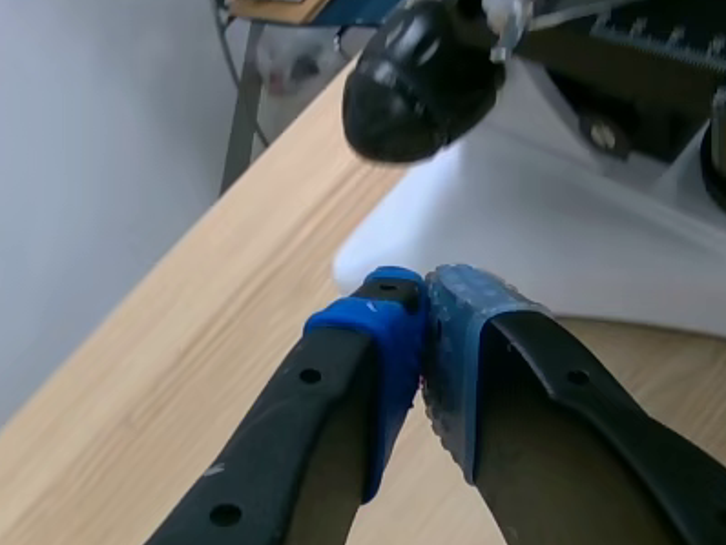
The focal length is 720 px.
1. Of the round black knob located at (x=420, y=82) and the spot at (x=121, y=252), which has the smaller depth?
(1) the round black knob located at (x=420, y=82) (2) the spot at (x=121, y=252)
(1) the round black knob located at (x=420, y=82)
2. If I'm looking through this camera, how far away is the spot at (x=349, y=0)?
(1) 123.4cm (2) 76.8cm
(1) 123.4cm
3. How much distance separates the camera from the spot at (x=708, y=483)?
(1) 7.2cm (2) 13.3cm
(1) 7.2cm
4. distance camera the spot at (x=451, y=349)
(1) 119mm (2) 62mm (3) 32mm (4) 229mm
(1) 119mm
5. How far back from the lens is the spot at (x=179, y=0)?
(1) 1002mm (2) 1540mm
(2) 1540mm
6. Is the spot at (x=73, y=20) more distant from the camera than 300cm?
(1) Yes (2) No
(2) No
